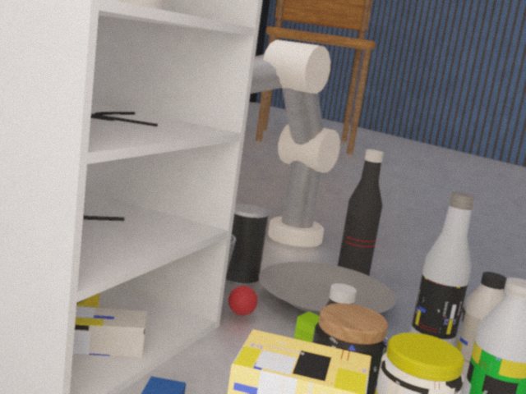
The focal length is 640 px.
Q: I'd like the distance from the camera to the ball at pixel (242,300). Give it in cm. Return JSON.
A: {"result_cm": 90.1}
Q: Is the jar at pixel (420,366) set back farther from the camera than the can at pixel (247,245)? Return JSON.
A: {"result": false}
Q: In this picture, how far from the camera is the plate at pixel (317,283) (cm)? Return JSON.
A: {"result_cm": 108.3}
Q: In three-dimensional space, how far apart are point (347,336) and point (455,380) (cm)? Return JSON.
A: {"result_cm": 11.2}
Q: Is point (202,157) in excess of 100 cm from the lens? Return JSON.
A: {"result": false}
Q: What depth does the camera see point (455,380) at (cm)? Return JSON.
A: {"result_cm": 57.2}
